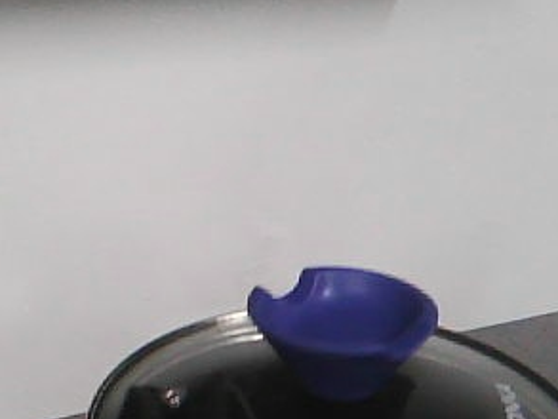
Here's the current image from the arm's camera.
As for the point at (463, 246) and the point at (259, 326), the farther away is the point at (463, 246).
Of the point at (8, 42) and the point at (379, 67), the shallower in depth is the point at (8, 42).
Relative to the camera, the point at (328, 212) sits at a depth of 61.1 cm.
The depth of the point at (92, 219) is 53.5 cm.
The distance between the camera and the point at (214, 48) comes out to 54.2 cm.
